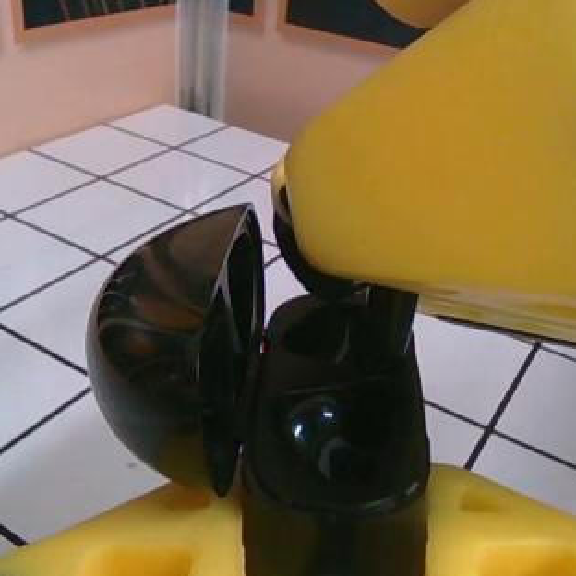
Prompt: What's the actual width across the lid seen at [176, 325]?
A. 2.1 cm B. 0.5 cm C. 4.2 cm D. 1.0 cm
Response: A. 2.1 cm

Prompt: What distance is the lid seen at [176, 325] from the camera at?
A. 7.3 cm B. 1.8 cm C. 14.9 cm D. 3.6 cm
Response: A. 7.3 cm

